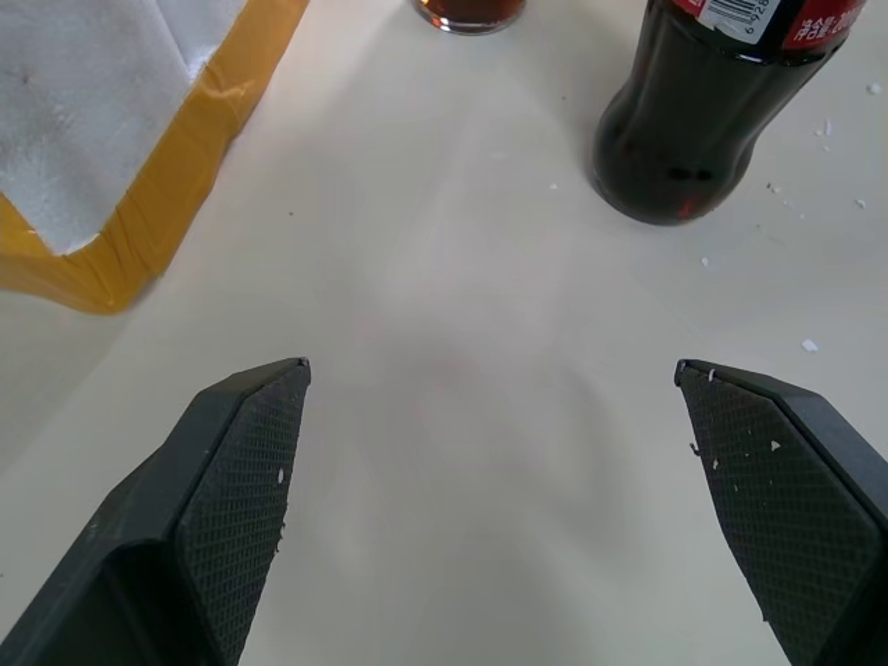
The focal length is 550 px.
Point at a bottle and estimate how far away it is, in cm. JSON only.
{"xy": [719, 65], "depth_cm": 14.5}
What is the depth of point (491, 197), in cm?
20.0
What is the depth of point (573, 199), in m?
0.20
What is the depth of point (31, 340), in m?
0.17
